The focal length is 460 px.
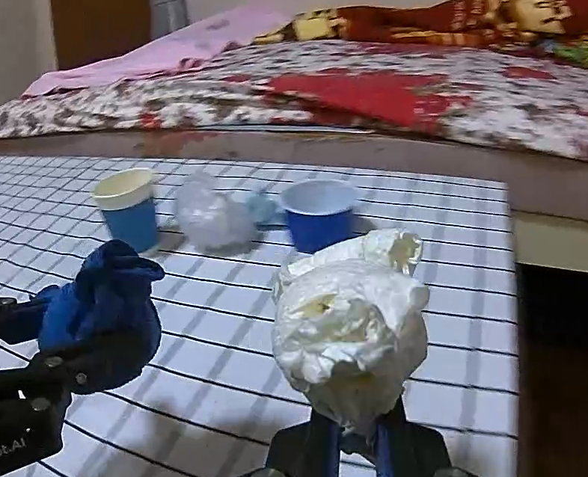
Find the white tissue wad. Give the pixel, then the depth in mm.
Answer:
[350, 330], 103 mm

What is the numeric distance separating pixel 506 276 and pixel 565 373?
22.87 inches

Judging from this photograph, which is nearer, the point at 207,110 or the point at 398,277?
the point at 398,277

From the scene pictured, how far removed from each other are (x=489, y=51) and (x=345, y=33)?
463mm

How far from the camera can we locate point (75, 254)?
0.506 m

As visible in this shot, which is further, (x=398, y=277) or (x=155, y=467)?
(x=155, y=467)

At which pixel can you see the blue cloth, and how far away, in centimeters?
(103, 304), 17.4 centimeters

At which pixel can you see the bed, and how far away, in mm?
(496,105), 629 mm

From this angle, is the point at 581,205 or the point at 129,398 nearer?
the point at 129,398

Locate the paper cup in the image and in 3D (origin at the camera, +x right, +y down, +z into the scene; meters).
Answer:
(129,207), at (-0.167, -0.033, 0.445)

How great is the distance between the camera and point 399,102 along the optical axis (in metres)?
0.671

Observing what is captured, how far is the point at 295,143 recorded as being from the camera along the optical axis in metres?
0.716

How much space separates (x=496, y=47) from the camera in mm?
1223

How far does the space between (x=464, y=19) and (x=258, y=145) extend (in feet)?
3.619

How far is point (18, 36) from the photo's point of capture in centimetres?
233.5

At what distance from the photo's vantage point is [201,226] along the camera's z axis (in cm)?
44.7

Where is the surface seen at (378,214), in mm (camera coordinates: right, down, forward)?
(96, -27, 515)

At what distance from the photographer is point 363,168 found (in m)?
0.696

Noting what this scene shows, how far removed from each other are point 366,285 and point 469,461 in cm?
19.0

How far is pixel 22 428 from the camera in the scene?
0.374 ft

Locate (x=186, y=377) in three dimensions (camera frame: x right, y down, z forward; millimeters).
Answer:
(-82, 101, 325)
